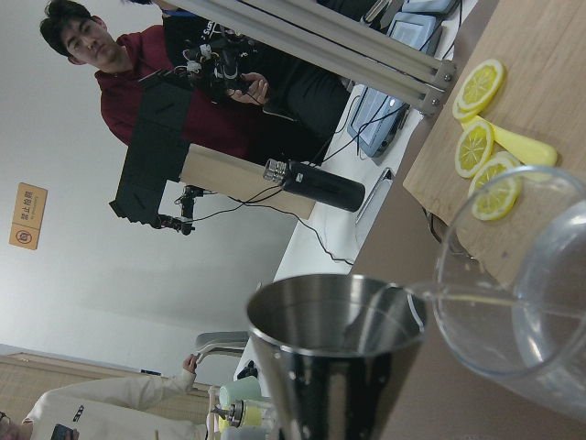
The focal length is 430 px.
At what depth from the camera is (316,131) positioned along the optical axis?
1387 mm

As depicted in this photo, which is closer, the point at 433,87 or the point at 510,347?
the point at 510,347

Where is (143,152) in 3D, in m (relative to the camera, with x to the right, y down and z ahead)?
(-0.403, -0.187, 1.142)

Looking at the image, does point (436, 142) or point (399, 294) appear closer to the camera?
point (399, 294)

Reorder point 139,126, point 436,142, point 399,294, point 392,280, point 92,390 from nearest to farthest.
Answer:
point 399,294
point 436,142
point 392,280
point 139,126
point 92,390

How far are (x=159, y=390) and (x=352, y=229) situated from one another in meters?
1.228

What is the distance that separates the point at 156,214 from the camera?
1.232m

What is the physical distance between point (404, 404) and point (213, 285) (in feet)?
8.019

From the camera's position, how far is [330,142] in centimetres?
131.8

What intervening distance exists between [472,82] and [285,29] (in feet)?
0.717

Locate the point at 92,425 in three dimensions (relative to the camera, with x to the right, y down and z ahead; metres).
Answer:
(-0.705, 0.712, 1.486)

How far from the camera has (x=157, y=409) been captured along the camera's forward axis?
6.399 ft

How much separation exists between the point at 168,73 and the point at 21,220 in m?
1.897

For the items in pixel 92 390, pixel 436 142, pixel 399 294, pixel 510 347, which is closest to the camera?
pixel 510 347

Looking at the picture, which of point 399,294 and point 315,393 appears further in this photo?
point 399,294

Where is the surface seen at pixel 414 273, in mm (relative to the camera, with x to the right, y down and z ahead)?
(144, 61, 507)

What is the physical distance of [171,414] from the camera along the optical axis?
195.5 centimetres

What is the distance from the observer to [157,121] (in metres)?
1.115

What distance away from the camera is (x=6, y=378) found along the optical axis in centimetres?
187.4

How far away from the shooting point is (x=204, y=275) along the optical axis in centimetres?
276.9

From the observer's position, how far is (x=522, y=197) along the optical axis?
0.146 metres

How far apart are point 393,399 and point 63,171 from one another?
264.0 centimetres

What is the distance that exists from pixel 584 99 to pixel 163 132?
0.995 meters
